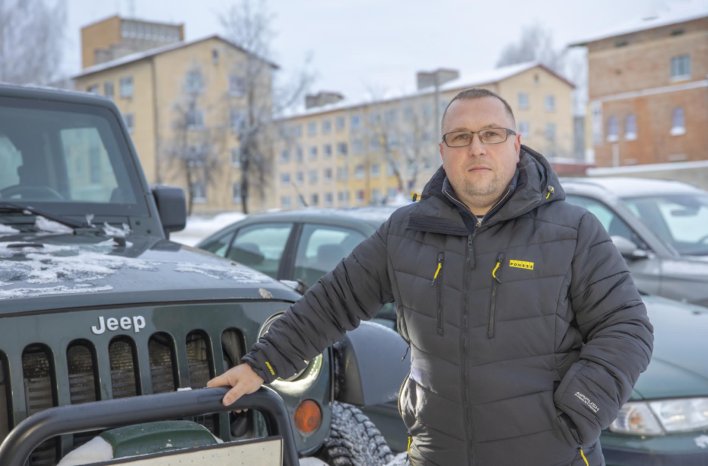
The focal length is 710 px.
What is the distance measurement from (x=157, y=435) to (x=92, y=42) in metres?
69.9

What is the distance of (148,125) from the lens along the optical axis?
4644 centimetres

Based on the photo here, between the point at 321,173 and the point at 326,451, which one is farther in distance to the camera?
the point at 321,173

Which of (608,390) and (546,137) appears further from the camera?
(546,137)

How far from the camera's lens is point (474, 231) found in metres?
2.18

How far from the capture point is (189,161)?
43.2 metres

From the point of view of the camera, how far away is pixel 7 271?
7.64ft

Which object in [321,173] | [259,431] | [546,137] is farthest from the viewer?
[321,173]

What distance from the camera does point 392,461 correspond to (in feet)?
8.84

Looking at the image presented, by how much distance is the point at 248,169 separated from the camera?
139ft

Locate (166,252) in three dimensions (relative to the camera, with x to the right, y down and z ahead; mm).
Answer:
(-786, 83, 2992)

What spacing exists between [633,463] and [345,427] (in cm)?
138

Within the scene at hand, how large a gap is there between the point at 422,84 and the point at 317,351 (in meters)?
56.1

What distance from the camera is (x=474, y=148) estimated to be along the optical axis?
222cm

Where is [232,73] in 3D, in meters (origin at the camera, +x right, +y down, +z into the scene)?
(-7.16, -9.38, 42.00)

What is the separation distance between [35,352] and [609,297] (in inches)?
65.5

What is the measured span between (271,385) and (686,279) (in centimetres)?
384

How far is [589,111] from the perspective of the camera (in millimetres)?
50406

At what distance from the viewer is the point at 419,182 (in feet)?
179

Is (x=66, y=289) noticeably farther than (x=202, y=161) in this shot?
No

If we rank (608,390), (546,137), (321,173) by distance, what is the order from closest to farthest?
1. (608,390)
2. (546,137)
3. (321,173)

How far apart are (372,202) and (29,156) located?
4.97 metres

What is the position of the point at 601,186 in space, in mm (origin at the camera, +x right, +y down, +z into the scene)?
(2102, -397, 6070)
